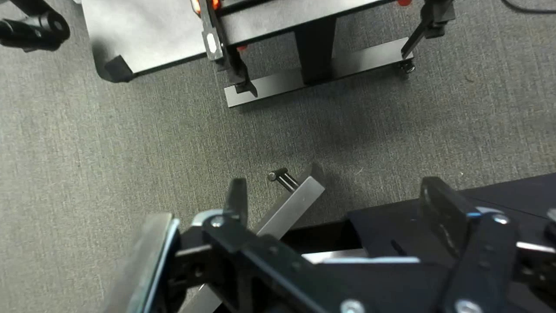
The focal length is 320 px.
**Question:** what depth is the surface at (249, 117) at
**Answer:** Approx. 1.142m

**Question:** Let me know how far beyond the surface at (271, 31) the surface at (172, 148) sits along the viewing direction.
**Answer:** Approx. 0.827m

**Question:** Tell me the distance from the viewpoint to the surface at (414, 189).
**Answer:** Approx. 1.061m

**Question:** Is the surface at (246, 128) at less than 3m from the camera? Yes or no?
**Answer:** Yes

